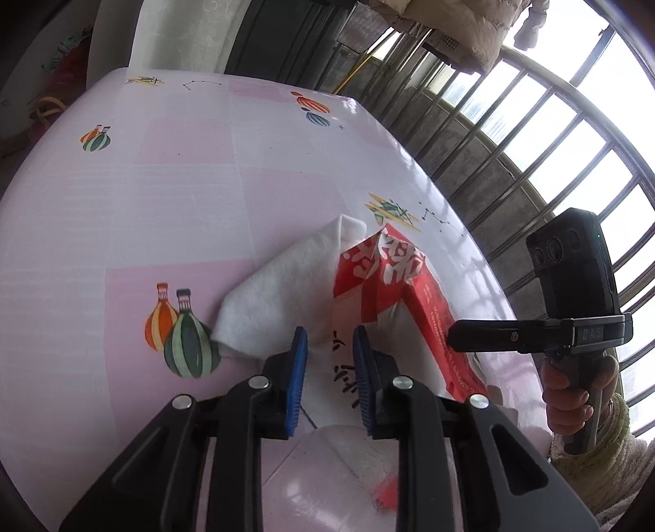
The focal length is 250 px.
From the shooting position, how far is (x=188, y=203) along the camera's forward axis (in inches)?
5.93

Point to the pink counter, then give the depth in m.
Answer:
(122, 204), 0.124 m

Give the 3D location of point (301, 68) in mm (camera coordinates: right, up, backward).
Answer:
(-89, 700, -638)

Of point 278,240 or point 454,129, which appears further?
point 454,129

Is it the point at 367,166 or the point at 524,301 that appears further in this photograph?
the point at 524,301

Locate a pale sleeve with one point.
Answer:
[614, 458]

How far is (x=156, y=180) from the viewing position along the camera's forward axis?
147mm

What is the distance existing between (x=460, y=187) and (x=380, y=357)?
3.428ft

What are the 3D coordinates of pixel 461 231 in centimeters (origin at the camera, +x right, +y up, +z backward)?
(19.1, 6.1, -31.5)

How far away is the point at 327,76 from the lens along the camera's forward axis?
111.6 cm

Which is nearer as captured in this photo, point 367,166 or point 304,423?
point 304,423

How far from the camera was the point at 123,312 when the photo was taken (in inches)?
3.82

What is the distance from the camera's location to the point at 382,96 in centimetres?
120.7

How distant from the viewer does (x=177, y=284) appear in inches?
4.75

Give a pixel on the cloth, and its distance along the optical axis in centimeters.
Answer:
(286, 286), 13.4 centimeters

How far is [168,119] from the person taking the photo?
0.189 m

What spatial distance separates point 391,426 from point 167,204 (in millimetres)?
178

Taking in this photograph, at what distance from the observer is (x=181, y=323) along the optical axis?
111mm

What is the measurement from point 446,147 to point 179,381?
121.5 cm

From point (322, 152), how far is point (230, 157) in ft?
0.374
